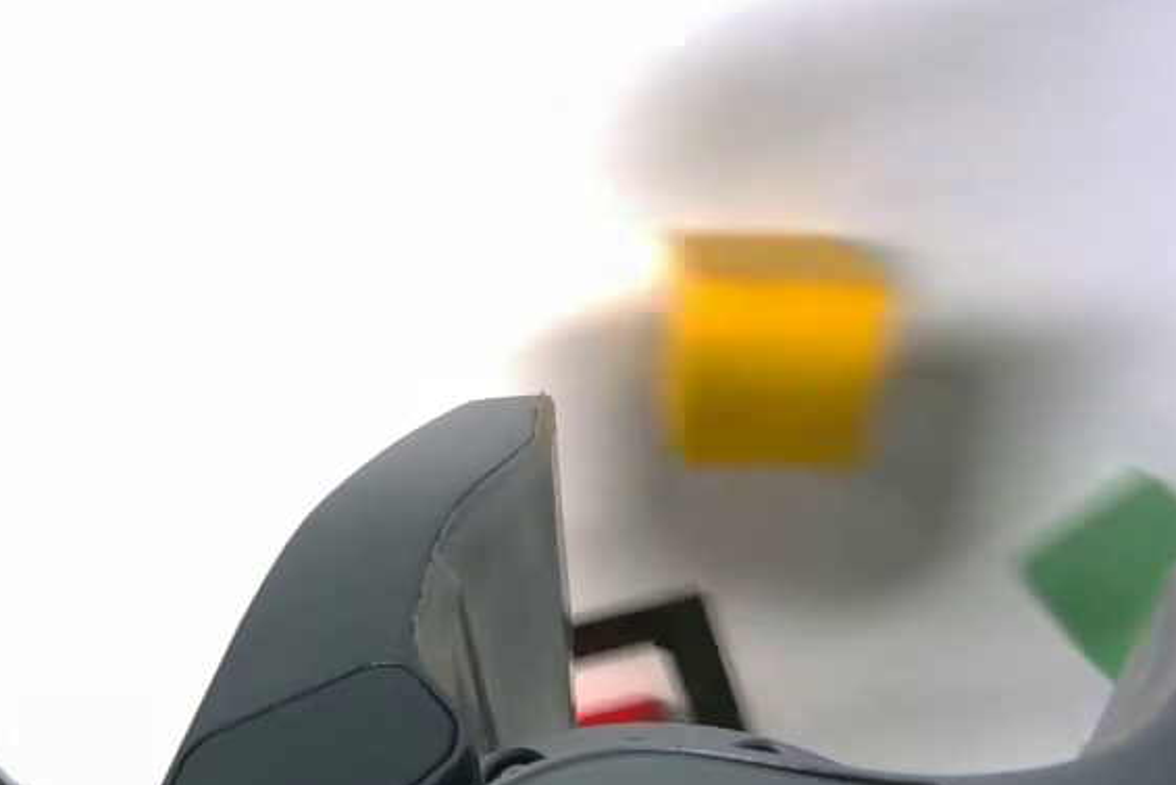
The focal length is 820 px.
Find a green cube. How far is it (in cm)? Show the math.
Position in the image: (1114, 567)
Edges: (1063, 628), (1168, 488)
Size in the image = √((1168 - 1063)² + (628 - 488)²) = 175 px
True size ≈ 4.4 cm
Depth = focal length × true size / size in the image = 820 × 4.4 / 175 = 20.6 cm
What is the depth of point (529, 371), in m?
0.209
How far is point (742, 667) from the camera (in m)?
0.255
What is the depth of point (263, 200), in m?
0.190
